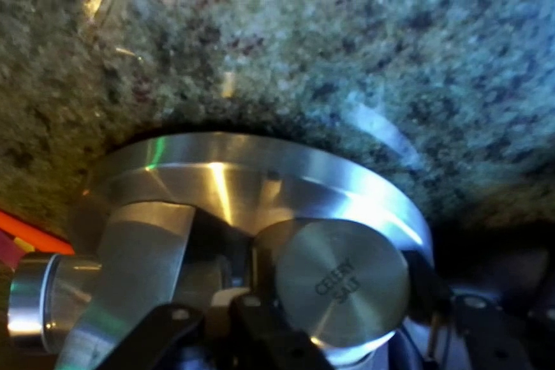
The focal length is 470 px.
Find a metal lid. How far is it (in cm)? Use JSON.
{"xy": [341, 268], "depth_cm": 15.6}
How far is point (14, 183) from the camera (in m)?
0.260
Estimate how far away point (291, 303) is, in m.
0.153
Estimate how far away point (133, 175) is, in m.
0.193
